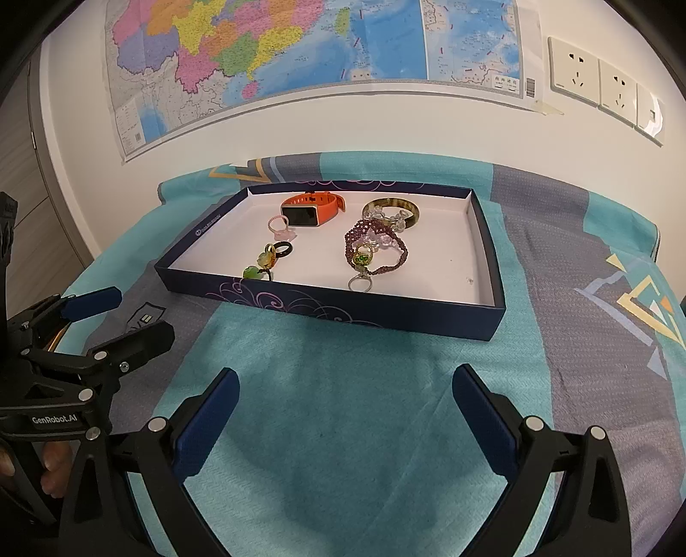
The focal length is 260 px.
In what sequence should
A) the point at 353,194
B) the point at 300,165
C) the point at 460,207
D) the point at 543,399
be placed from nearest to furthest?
1. the point at 543,399
2. the point at 460,207
3. the point at 353,194
4. the point at 300,165

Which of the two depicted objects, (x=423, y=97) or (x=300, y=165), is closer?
(x=423, y=97)

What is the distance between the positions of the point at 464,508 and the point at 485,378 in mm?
77

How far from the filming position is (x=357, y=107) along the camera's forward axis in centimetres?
30.5

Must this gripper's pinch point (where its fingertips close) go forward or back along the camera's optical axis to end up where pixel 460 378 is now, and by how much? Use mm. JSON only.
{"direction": "back", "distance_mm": 26}

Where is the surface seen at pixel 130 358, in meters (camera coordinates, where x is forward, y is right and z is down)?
(0.092, -0.101, 0.030)

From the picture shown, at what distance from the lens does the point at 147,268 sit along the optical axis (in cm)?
27.4

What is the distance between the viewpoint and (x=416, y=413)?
0.422 feet

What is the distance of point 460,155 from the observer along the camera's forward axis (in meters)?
0.308

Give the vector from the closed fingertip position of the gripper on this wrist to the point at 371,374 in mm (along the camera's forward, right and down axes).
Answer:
(21, 15, 9)

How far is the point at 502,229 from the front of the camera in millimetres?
242

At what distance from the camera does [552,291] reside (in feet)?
0.569

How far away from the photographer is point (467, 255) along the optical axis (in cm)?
21.9

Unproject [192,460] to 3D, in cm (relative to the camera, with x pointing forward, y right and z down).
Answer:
(6.0, -4.8, 5.2)

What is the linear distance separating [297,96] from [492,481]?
47.8 centimetres

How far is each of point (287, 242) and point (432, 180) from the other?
8.77 inches

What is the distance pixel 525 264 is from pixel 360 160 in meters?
0.265

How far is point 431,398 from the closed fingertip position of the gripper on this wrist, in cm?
5.2

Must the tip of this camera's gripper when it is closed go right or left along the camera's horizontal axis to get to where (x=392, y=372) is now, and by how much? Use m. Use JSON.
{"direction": "right", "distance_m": 0.027}

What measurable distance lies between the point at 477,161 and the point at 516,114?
98 mm

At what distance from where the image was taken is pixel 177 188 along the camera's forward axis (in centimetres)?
46.6

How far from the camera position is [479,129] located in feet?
0.892

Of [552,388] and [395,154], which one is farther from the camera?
[395,154]

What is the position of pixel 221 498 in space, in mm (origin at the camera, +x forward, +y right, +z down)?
(99, -67, 109)

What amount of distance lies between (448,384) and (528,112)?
36.6cm

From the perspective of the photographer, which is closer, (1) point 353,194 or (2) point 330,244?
(2) point 330,244

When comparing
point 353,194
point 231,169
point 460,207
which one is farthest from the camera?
point 231,169
